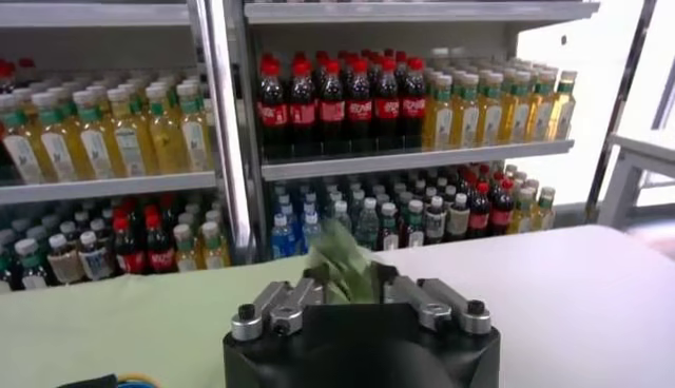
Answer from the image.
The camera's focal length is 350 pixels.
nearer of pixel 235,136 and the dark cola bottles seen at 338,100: pixel 235,136
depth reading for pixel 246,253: 31in
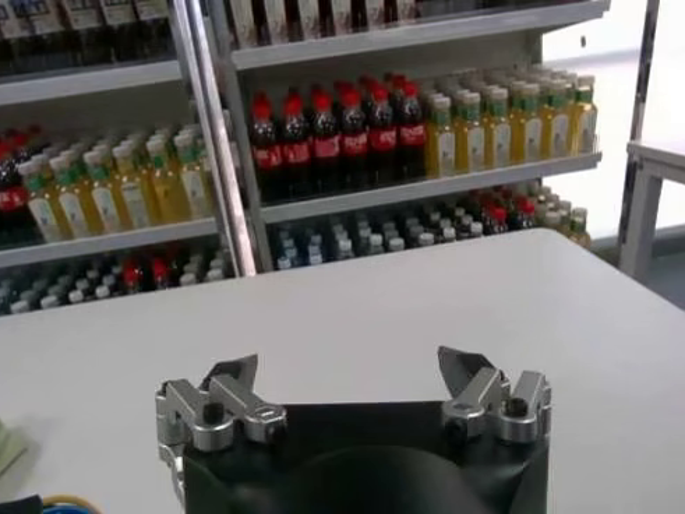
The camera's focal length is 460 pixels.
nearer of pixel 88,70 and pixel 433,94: pixel 88,70
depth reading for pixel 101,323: 22in
